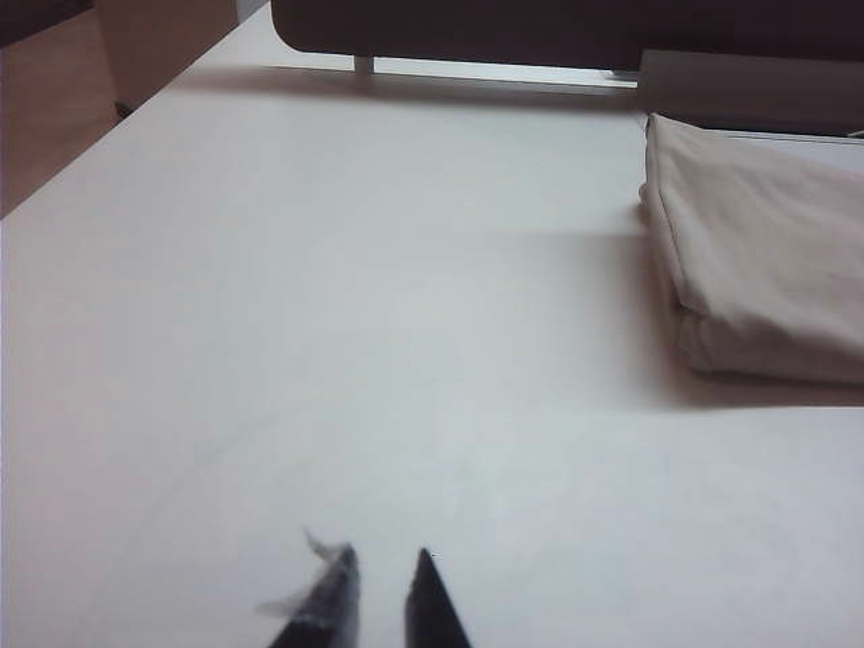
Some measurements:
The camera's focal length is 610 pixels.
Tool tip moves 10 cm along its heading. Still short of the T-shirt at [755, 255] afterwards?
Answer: Yes.
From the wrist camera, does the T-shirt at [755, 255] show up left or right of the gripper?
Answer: Right.
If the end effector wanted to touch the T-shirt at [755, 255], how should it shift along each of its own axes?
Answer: 18.0 cm to the right; 5.3 cm down; 25.5 cm forward.
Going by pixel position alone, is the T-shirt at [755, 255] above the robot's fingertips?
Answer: Yes.
